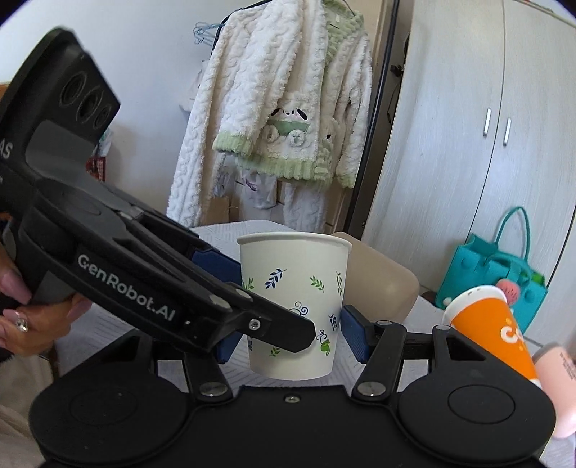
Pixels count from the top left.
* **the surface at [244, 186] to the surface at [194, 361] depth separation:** 1.255 metres.
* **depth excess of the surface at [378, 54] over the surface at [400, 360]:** 0.733 metres.
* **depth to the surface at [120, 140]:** 1.025 metres.
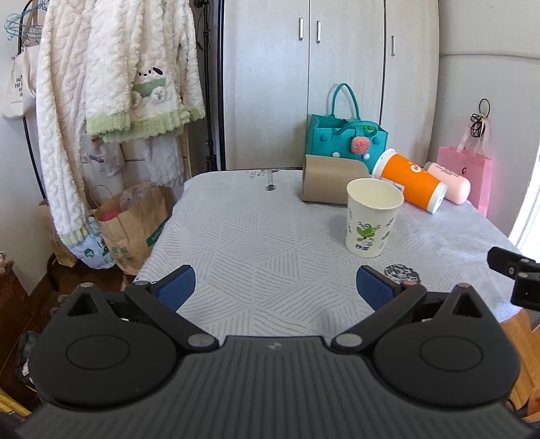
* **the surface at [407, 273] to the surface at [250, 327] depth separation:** 0.061 metres.
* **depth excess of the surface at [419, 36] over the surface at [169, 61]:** 0.218 metres.
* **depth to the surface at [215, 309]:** 0.219 metres.
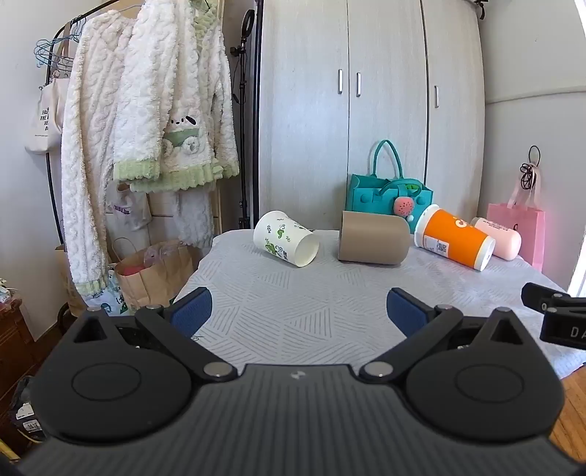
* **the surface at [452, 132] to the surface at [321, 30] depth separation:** 0.158 metres.
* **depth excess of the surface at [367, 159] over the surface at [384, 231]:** 0.636 metres.
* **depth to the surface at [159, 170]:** 0.549 metres.
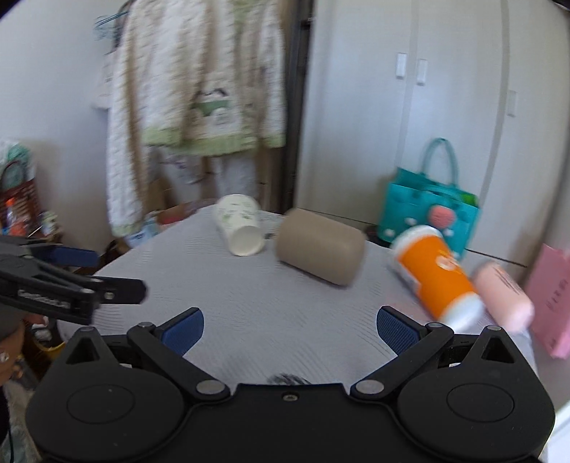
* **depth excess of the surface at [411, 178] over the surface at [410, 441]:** 0.751 metres.
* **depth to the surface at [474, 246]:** 0.854 metres.
